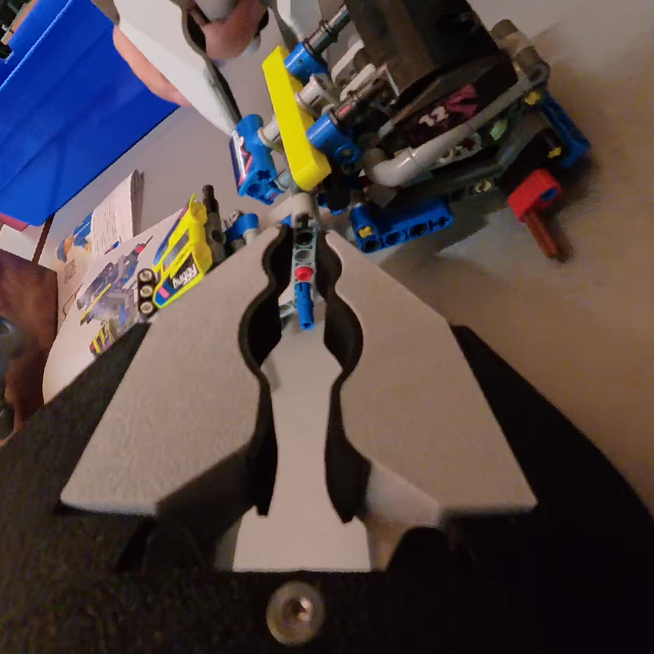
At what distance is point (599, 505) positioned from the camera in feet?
0.227

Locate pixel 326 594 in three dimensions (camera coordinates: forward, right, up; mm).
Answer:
(55, 0, -28)

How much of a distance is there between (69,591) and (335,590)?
0.030 m

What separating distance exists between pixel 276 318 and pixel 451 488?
2.08 inches

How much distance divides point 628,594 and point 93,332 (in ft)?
0.881

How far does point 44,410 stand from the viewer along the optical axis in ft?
0.251

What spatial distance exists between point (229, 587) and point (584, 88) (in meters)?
0.176

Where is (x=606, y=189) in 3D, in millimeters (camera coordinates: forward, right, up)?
(142, 80, 41)

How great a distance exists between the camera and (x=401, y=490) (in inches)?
2.74

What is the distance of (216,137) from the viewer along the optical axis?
12.16 inches

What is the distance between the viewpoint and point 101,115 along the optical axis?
1.217 ft

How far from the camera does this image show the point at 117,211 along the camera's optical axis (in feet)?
1.130

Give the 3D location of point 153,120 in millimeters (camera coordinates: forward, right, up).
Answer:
(382, -149, 177)

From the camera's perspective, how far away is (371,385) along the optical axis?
8.4cm

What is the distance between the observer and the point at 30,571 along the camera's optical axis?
0.190ft

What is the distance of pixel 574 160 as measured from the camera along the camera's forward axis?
150mm
